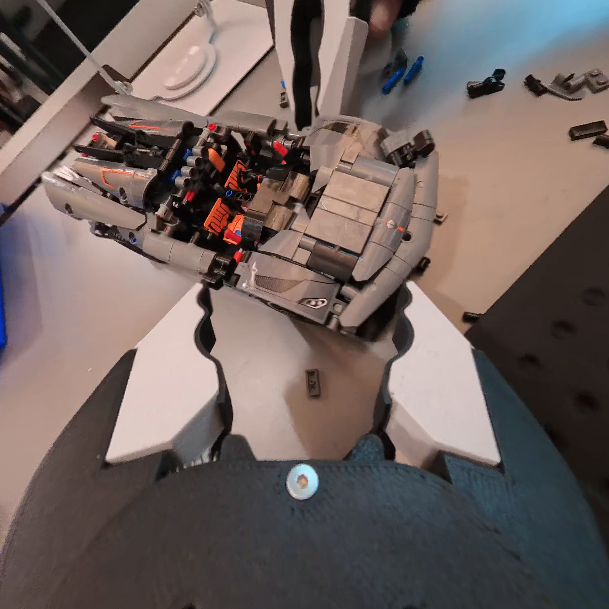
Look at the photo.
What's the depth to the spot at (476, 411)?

2.6 in

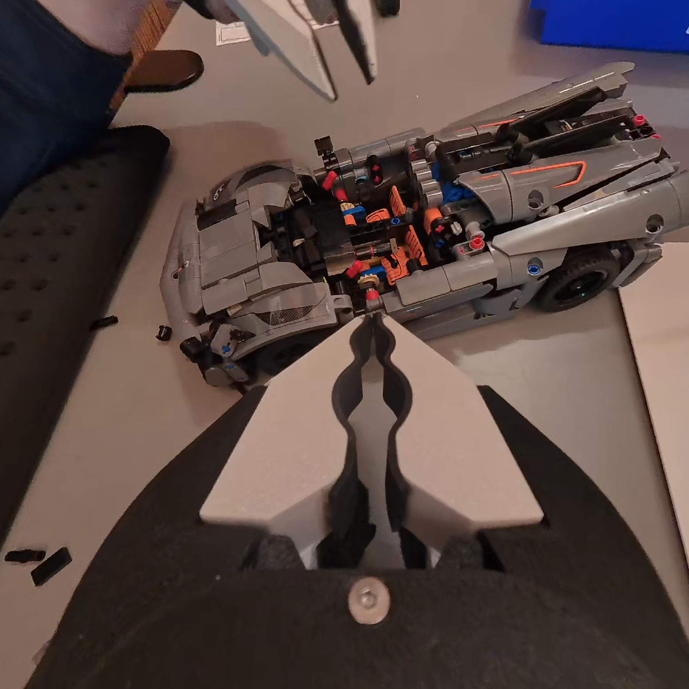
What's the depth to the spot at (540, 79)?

12.2 in

